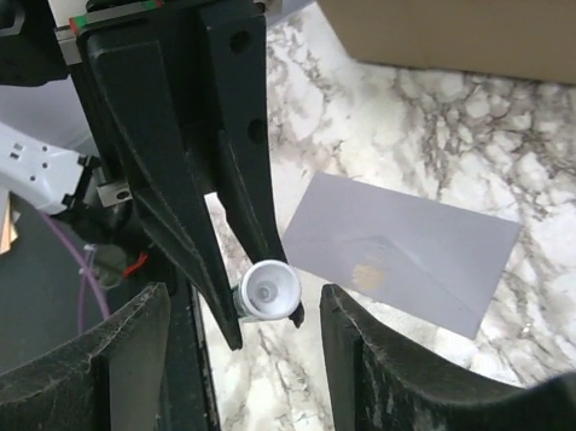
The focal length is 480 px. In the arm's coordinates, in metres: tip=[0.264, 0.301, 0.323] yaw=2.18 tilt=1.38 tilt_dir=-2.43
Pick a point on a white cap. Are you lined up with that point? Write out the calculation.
White cap: pixel (271, 287)
Going straight down, the gripper lands at: (248, 296)
Offset right in the picture ≈ 0.007 m
Offset up in the picture ≈ 0.003 m
Picture right, in the arm's axes = (cos(yaw), sin(yaw)) = (cos(2.18), sin(2.18)) = (-0.572, 0.820)
Picture up, in the arm's axes = (-sin(yaw), cos(yaw)) = (-0.820, -0.572)
Move = offset right × picture right + offset up × picture up = 0.007 × (-0.572, 0.820) + 0.003 × (-0.820, -0.572) = (-0.006, 0.004) m
Goal = tip + move = (0.264, 0.301) + (-0.006, 0.004) = (0.258, 0.305) m
Length of the move = √((-0.006)² + 0.004²) = 0.007 m
Lined up (within 0.02 m)? 0.007 < 0.02, so yes
